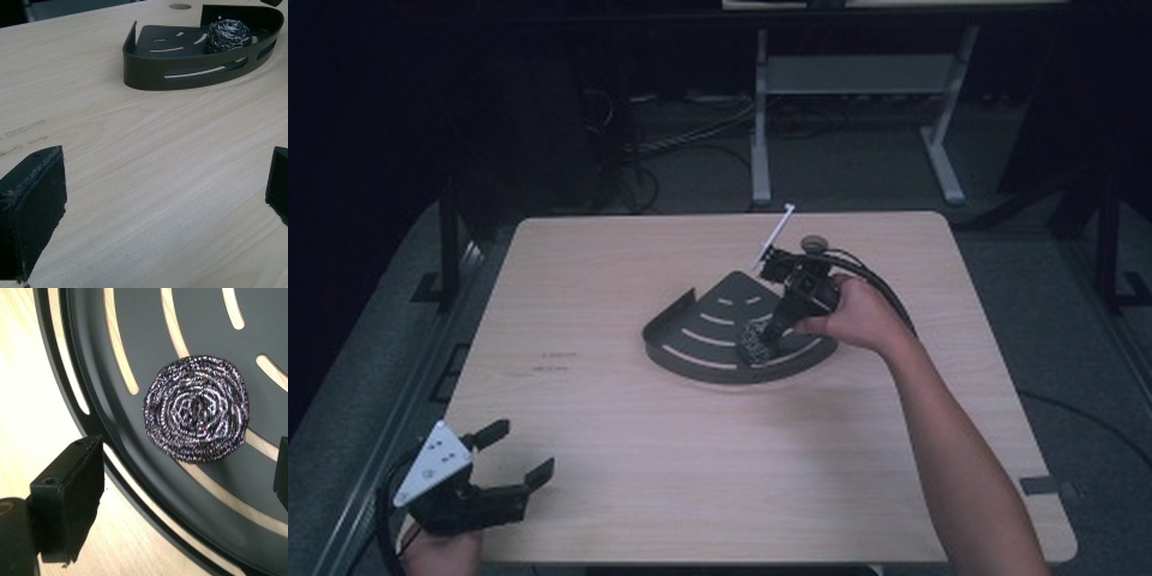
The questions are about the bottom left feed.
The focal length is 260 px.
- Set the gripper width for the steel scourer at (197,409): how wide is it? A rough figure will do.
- Approx. 54 mm
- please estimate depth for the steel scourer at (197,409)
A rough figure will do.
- Approx. 131 mm
